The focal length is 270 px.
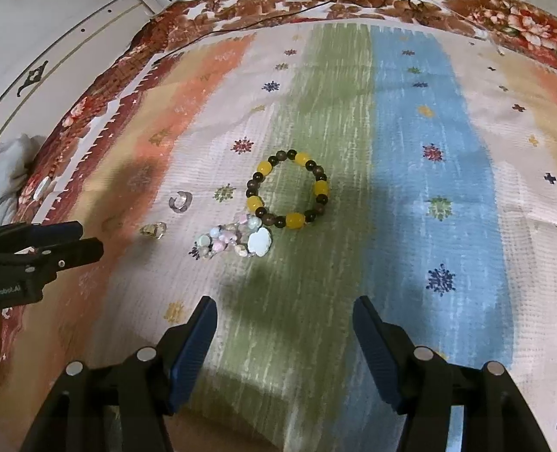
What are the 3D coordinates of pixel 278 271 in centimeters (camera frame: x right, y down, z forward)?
(0.0, 3.3, 19.2)

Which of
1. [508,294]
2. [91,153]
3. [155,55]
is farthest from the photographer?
[155,55]

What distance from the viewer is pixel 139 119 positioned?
0.38m

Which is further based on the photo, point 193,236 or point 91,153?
point 91,153

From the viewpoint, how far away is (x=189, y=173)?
0.27 metres

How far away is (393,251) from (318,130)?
0.14m

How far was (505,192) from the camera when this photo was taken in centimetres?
17.0

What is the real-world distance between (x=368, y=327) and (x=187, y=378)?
6.9 centimetres

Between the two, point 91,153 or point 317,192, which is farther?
point 91,153

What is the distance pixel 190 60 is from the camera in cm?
45.1

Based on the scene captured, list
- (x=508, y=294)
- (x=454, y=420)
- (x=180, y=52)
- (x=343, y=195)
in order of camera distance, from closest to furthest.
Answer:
(x=454, y=420)
(x=508, y=294)
(x=343, y=195)
(x=180, y=52)

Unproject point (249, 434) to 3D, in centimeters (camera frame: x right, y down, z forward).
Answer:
(-2.1, 14.0, 13.8)

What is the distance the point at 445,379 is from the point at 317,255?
5.46 inches

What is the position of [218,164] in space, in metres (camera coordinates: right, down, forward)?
(-0.062, -0.064, 0.265)

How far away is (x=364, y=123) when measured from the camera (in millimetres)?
247

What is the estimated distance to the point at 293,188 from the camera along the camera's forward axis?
0.23 metres

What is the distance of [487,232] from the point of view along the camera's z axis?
16.1 cm

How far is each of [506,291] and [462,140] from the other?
15.3 cm

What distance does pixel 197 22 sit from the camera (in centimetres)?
58.2

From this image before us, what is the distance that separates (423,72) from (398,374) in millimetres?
367

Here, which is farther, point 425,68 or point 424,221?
point 425,68

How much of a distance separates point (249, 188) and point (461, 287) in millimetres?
192

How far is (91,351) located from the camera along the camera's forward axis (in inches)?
7.27
